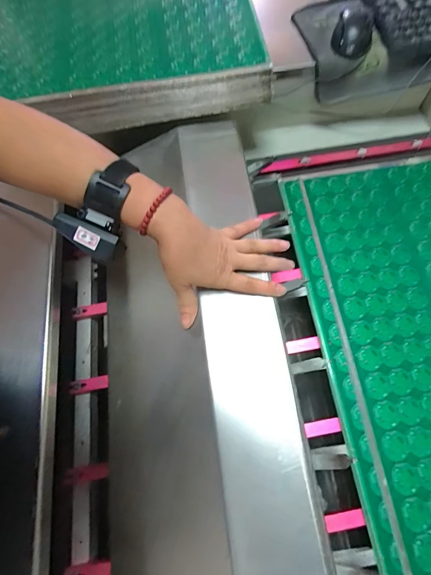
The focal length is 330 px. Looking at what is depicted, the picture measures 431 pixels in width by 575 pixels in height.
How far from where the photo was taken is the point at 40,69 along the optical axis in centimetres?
42.8

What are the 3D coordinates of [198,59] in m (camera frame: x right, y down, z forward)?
(-0.021, -0.301, 0.405)

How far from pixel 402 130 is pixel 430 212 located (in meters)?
0.206

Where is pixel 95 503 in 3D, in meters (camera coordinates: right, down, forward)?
(-0.136, 0.247, 0.428)

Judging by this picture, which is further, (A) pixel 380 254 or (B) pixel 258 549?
(A) pixel 380 254

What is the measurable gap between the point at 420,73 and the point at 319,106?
6.46 inches

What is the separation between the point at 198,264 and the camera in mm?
347

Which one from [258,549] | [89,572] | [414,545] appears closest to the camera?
[258,549]

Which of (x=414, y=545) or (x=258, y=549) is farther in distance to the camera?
(x=414, y=545)

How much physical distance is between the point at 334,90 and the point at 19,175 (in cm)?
49.0

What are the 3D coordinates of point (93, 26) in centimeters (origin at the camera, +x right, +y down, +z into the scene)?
(-16.4, -36.0, 43.3)

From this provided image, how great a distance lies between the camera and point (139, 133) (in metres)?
0.480

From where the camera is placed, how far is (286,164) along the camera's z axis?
538 millimetres

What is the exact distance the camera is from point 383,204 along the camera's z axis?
0.485 m

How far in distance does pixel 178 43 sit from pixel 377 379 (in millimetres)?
515

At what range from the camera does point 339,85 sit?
50.5cm

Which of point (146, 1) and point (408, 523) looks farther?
point (146, 1)

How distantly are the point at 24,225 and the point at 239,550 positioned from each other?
0.483m

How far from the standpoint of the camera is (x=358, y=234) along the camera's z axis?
476mm

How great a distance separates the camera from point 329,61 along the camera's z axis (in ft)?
1.608

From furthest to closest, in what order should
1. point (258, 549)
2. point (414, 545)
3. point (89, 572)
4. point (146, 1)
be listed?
point (146, 1), point (89, 572), point (414, 545), point (258, 549)

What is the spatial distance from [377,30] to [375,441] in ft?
1.958

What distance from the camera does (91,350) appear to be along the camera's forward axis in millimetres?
493
